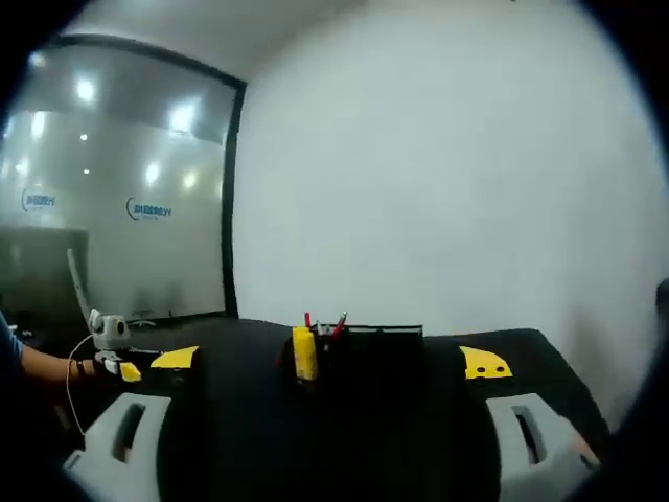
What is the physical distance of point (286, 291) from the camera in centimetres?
83.9

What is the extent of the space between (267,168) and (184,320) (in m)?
0.800

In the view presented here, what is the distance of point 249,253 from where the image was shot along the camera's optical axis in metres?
0.974

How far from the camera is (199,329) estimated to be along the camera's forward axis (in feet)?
2.356

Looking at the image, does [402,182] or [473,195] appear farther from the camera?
[402,182]

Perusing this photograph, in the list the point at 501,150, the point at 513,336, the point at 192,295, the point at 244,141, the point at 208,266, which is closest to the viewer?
the point at 513,336

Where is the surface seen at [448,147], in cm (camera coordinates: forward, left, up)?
(52.2, -33.3, 29.2)

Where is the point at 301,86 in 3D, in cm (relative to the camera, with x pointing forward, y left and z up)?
(84.6, 14.9, 78.8)

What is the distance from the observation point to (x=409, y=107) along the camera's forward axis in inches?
22.93

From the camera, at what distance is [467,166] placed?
1.621 feet

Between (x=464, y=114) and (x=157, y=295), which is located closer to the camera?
(x=464, y=114)

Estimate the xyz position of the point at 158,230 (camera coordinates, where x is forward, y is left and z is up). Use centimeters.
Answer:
(75.9, 77.4, 8.7)

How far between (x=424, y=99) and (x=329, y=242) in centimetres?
58.4

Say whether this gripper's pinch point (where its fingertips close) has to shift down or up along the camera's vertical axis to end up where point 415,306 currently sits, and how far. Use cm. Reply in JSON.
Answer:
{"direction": "down", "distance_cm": 10.4}

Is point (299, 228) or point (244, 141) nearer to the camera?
point (299, 228)

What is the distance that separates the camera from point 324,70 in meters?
0.777

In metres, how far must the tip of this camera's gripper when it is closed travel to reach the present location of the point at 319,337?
0.274

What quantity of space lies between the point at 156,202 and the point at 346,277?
0.895 meters

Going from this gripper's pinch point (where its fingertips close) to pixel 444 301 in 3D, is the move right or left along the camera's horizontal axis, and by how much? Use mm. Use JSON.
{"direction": "right", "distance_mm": 291}

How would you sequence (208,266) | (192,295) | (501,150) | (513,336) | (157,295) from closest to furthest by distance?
(513,336)
(501,150)
(157,295)
(192,295)
(208,266)

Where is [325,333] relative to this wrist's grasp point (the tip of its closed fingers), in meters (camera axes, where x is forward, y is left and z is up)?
(0.266, 0.024, -0.100)

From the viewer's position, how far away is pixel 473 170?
486mm

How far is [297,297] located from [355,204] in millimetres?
401

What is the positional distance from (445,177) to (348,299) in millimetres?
473

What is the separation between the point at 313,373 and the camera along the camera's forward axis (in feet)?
1.048

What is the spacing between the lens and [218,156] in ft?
3.455

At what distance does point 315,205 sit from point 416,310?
485 mm
